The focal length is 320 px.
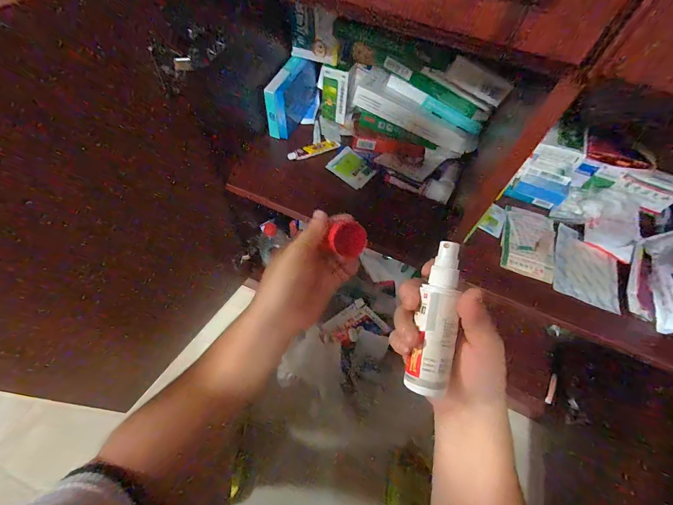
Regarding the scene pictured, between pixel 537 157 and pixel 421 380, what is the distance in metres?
0.487

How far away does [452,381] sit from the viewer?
10.11 inches

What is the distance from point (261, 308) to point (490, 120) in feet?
1.582

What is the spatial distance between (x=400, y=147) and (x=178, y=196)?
40.0 cm

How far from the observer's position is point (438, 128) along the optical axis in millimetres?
569

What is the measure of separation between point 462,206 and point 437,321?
380mm

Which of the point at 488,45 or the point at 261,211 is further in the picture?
the point at 261,211

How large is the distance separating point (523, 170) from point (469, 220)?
12.9cm

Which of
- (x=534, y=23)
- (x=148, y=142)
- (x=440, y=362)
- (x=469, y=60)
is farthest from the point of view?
(x=469, y=60)

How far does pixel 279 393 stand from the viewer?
0.694 m

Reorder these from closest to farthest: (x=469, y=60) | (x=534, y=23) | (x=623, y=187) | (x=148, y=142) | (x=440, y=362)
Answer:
1. (x=440, y=362)
2. (x=148, y=142)
3. (x=534, y=23)
4. (x=469, y=60)
5. (x=623, y=187)

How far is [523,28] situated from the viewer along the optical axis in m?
0.468

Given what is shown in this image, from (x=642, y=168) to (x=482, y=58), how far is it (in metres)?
0.343

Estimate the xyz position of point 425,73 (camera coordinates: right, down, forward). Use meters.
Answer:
(0.149, -0.300, 0.539)

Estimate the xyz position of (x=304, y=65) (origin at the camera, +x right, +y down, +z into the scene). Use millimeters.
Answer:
(-63, -359, 612)

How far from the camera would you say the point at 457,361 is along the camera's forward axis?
0.256m

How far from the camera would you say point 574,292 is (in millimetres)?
513

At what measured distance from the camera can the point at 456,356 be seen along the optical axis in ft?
0.841

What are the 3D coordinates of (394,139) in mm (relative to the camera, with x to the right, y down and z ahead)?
(107, -210, 597)

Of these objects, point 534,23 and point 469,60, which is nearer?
point 534,23

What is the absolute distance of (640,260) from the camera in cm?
54.6

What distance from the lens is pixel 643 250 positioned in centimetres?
55.8

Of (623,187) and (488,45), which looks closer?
(488,45)
